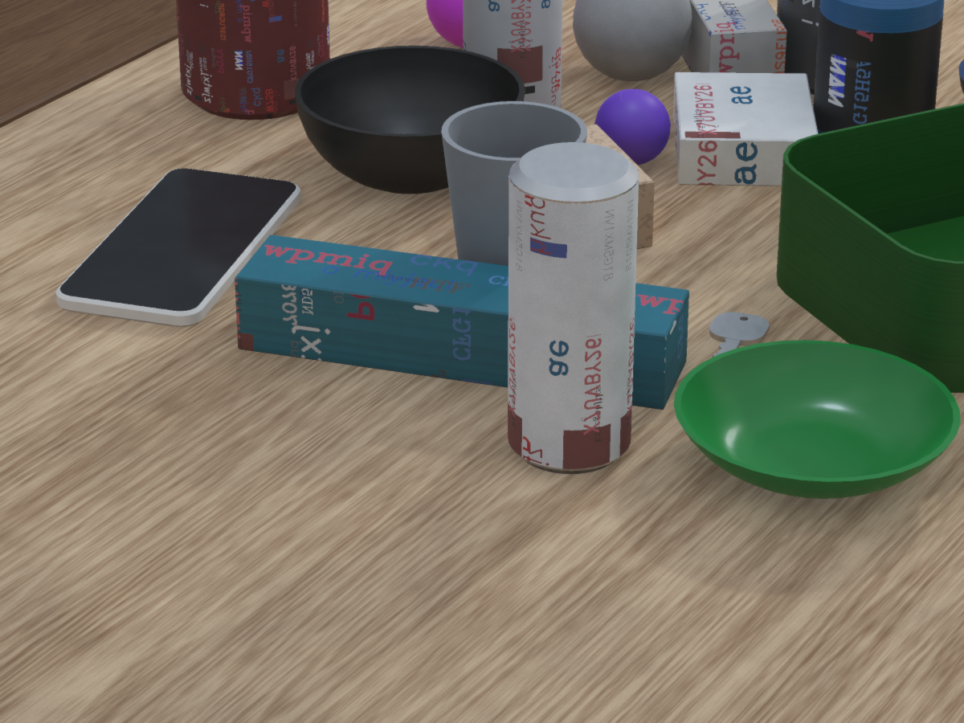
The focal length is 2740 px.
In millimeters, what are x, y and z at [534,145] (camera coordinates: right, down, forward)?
(25, -102, 1290)

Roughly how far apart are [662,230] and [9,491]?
0.381 m

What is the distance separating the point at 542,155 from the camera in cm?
112.8

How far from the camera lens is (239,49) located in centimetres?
146.5

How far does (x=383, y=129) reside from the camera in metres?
1.456

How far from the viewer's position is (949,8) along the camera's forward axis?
64.37 inches

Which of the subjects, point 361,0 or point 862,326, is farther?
point 361,0

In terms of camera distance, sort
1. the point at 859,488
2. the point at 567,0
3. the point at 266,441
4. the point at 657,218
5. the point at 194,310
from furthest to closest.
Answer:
the point at 567,0, the point at 657,218, the point at 194,310, the point at 266,441, the point at 859,488

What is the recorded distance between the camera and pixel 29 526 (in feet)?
3.702

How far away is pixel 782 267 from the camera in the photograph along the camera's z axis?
1.309m

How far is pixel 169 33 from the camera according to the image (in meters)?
2.744

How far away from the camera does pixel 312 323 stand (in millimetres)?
1243

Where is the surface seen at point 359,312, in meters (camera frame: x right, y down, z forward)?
(-0.055, -0.022, 1.233)

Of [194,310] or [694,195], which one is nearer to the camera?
[194,310]

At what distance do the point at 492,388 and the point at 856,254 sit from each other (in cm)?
17.7

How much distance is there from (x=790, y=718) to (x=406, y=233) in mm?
434

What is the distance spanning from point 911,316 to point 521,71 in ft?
1.047
